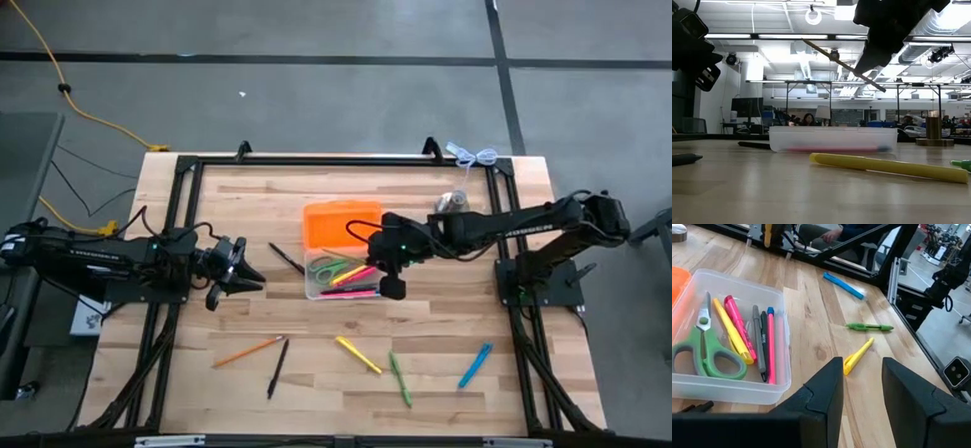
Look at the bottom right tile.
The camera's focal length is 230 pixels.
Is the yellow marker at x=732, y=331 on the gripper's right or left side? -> left
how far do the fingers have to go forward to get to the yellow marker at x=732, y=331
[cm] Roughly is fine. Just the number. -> 19
